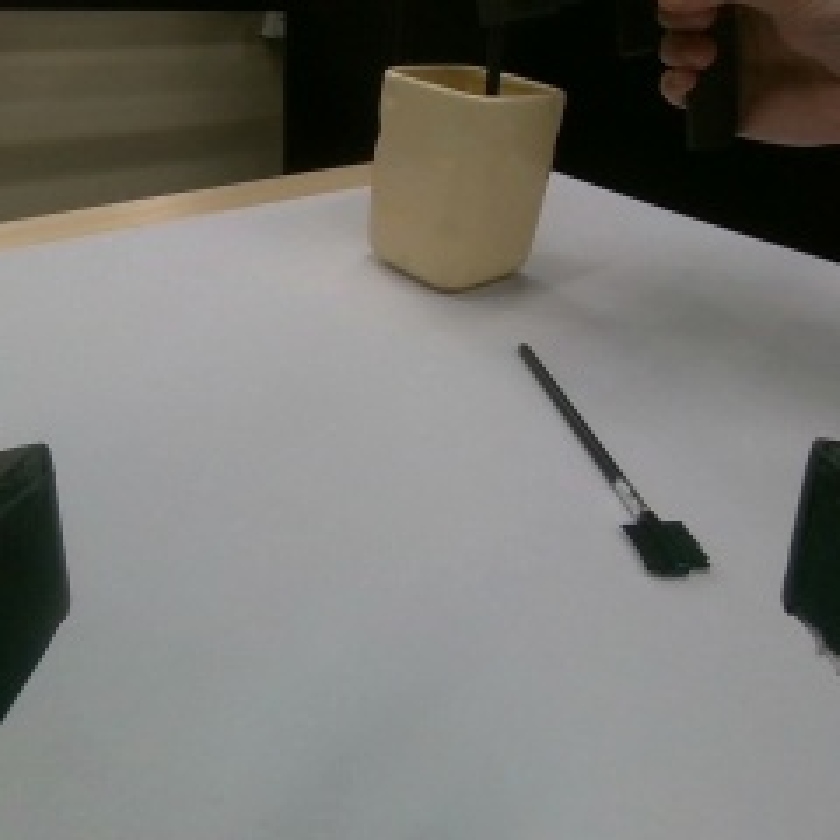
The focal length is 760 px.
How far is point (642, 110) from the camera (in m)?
1.02
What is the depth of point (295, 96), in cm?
142.0
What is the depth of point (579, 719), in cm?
21.2
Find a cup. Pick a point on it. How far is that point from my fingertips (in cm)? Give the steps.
Where the fingertips would meet: pixel (415, 471), depth ≈ 11.4 cm
Cup: pixel (467, 145), depth ≈ 39.4 cm
Forward = object depth - fingertip depth = 39.4 - 11.4 = 28.0 cm
Right of the fingertips ≈ 5.1 cm
Down from the fingertips ≈ -15.1 cm
Straight-line distance = √(forward² + right² + down²) = √(28.0² + 5.1² + (-15.1)²) = 32.2 cm
